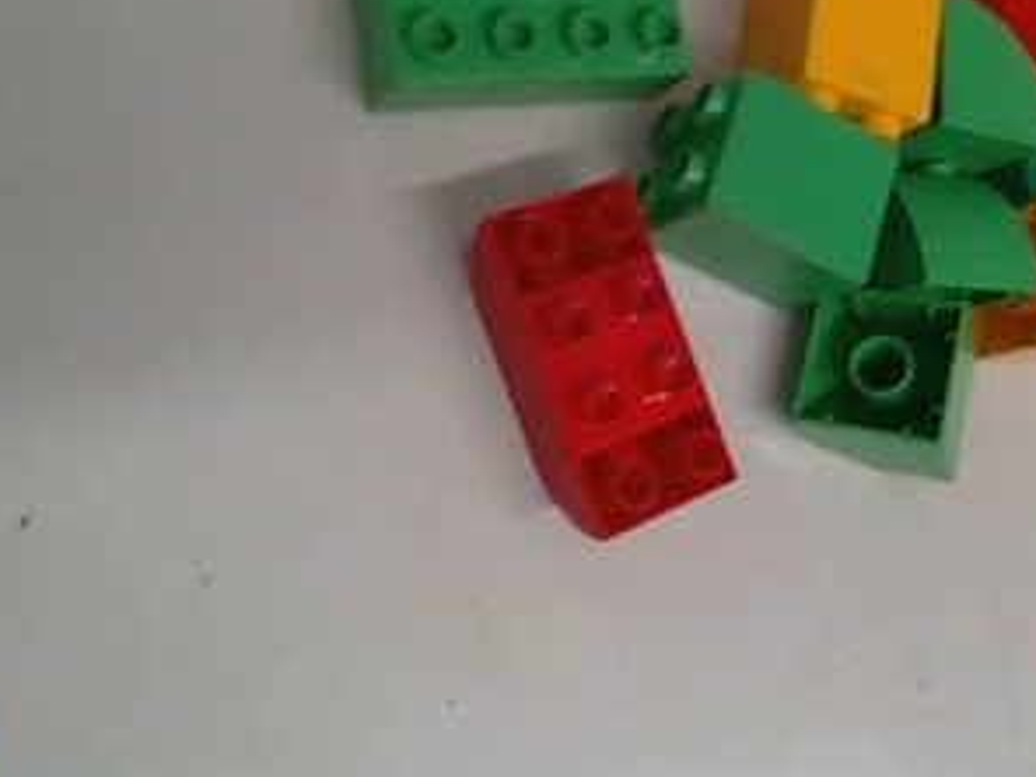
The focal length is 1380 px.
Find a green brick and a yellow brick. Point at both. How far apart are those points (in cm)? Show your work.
Green brick: at (477, 15), depth: about 25.9 cm
Yellow brick: at (841, 5), depth: about 28.5 cm
Offset in the image plane: about 7.3 cm
Depth offset = 28.5 - 25.9 = 2.6 cm
Total distance = sqrt(offset in the image plane^2 + depth offset^2) = sqrt(7.3^2 + 2.6^2) = 7.7 cm
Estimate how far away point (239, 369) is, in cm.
24.5
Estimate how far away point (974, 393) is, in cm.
31.9
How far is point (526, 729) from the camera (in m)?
0.255
